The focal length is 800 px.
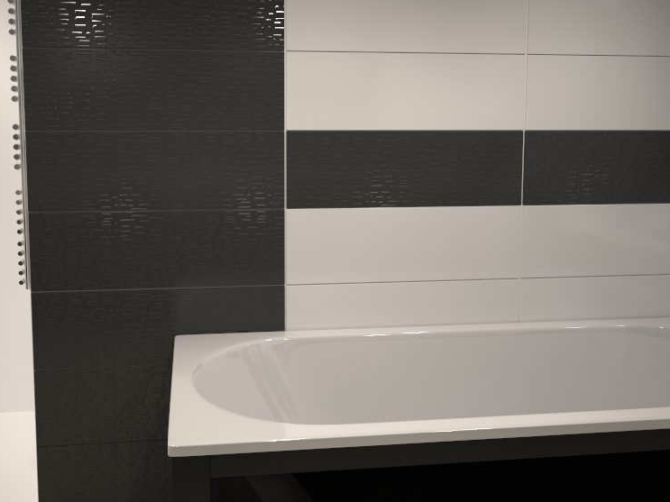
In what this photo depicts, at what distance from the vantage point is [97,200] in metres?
2.75

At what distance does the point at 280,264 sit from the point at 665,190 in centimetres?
152

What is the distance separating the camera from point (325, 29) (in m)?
2.80

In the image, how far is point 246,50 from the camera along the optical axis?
9.08 ft

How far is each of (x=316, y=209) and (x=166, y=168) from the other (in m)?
0.56

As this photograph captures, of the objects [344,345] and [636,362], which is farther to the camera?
[636,362]

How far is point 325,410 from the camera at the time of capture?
2.89 meters

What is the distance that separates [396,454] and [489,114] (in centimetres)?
144

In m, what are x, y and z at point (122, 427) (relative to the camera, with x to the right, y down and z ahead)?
(-0.77, 0.64, 2.89)

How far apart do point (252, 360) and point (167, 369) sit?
0.34 meters

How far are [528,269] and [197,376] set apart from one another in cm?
134

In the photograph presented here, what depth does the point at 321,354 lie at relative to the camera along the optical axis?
2.88 m

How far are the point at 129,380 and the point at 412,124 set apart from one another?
1.38 meters

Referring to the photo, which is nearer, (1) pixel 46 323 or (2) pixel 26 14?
(2) pixel 26 14

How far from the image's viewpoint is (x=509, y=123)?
2973 millimetres

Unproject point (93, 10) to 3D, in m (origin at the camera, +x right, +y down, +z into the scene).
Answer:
(-0.82, -0.82, 2.65)

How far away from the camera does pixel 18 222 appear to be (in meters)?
2.77

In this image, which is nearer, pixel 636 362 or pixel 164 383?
pixel 164 383

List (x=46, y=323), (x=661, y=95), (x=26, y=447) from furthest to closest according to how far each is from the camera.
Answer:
1. (x=26, y=447)
2. (x=661, y=95)
3. (x=46, y=323)

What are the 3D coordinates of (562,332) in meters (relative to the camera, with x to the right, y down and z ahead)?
(0.85, 0.30, 3.04)

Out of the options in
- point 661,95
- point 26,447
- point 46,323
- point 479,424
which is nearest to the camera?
point 479,424

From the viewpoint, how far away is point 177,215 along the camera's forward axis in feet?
9.20

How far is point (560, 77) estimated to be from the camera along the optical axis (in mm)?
2980
